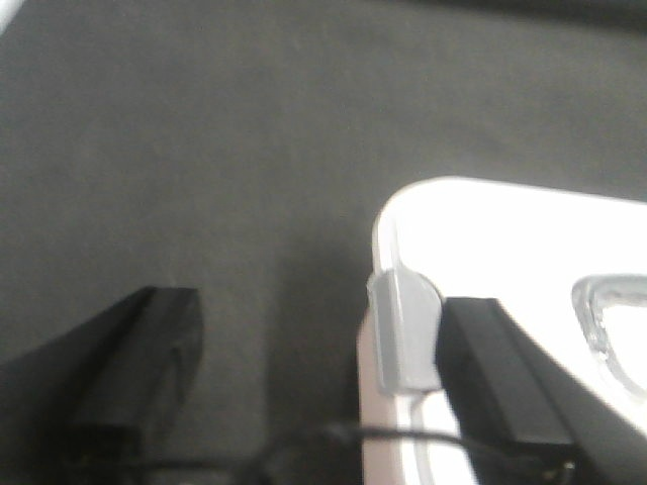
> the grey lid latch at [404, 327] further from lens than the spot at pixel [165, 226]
nope
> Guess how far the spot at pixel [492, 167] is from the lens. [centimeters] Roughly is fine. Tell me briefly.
60 centimetres from the camera.
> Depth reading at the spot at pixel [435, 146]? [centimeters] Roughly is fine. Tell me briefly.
I'd say 61 centimetres.
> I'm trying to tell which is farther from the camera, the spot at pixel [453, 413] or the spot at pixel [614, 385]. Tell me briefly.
The spot at pixel [614, 385] is more distant.
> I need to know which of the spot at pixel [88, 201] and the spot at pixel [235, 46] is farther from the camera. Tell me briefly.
The spot at pixel [235, 46] is more distant.
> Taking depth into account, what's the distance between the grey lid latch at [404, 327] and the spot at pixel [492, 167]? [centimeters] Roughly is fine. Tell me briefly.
It's about 42 centimetres.
